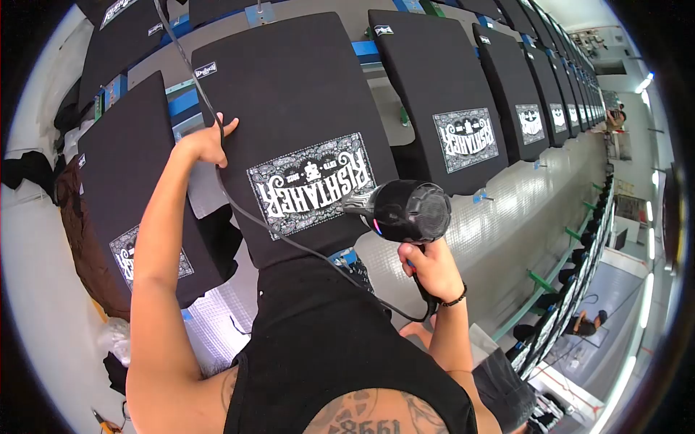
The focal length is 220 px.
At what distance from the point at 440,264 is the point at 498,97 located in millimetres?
762

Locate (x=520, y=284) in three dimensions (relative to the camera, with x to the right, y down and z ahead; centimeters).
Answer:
(238.2, 88.4, 213.9)

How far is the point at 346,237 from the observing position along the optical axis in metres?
0.570

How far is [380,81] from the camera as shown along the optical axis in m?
1.215

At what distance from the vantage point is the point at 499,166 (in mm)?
647

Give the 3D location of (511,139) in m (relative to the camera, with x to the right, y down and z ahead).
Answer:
(0.666, -0.306, 0.641)

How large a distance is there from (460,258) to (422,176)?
146.3 centimetres

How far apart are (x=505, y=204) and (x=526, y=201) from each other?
1.636ft

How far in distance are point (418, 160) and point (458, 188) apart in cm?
15.6

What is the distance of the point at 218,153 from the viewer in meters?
0.348

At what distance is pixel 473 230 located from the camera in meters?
1.720

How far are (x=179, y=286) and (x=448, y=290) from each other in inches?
24.05

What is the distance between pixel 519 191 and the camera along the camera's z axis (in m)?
1.819

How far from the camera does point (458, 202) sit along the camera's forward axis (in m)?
1.626

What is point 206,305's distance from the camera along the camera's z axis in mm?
1250

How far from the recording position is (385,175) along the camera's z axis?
538 millimetres

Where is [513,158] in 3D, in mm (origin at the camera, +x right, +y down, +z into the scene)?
(677, -232, 658)
